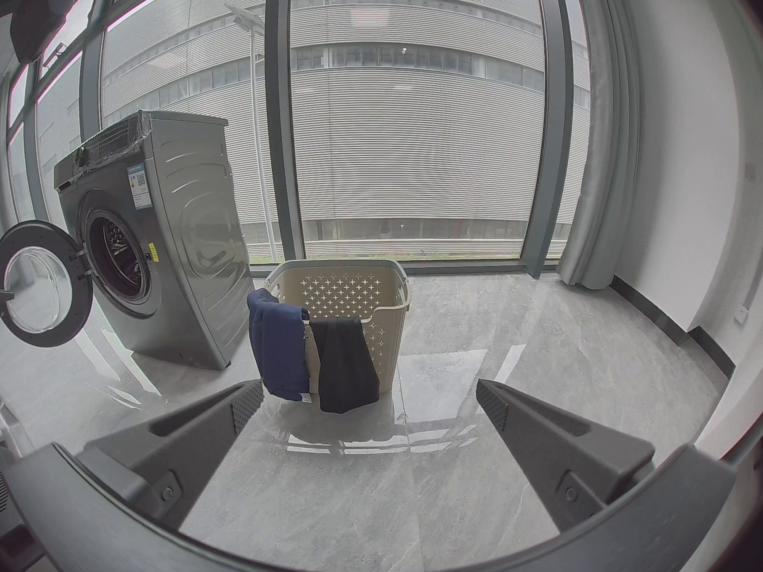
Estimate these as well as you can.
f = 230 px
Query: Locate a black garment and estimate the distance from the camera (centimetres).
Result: [344, 359], 51 centimetres
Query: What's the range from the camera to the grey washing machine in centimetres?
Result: about 59 centimetres
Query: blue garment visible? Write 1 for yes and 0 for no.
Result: 1
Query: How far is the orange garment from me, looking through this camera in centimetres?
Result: I don't see an orange garment.
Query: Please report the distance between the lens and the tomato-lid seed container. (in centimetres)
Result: I don't see the tomato-lid seed container anywhere in the frame.
